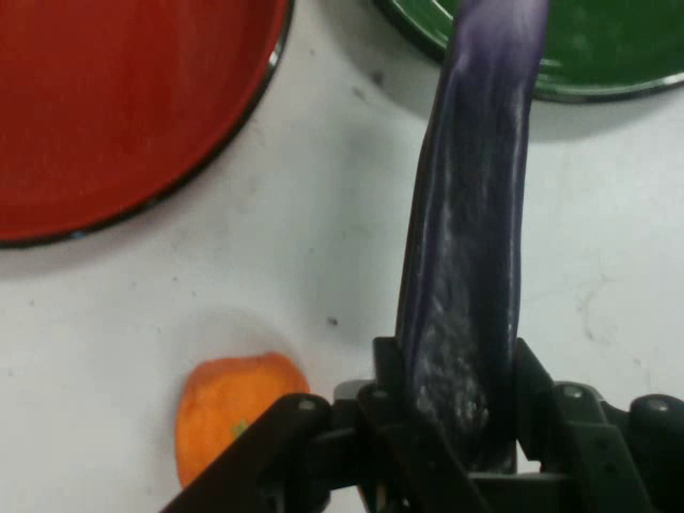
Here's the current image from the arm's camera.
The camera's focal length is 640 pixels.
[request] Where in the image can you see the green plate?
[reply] x=599, y=53
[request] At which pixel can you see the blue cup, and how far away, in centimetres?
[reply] I can't see the blue cup here.
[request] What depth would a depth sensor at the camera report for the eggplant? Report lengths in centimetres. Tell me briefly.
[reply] Roughly 17.3 cm from the viewpoint.
